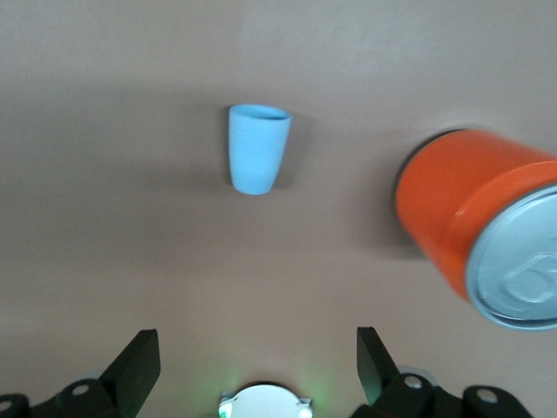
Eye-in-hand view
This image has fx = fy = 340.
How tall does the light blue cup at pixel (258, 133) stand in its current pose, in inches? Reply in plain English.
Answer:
It's 2.6 in tall.
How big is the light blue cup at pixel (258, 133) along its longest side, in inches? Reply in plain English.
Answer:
My estimate is 4.7 in.
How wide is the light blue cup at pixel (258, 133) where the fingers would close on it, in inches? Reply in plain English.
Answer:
2.7 in, roughly.
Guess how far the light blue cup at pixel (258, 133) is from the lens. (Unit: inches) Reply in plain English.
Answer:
Close to 16.0 in.
